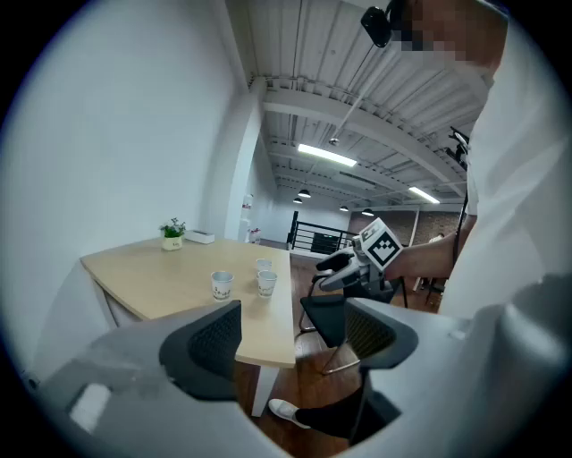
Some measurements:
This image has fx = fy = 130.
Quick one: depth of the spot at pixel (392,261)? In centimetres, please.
24.3
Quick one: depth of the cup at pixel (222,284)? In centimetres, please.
39.0
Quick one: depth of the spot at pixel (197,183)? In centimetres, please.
113.6
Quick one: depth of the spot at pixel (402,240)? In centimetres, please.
371.5
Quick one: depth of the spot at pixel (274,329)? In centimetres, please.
33.8
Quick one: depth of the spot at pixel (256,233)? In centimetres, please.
312.8
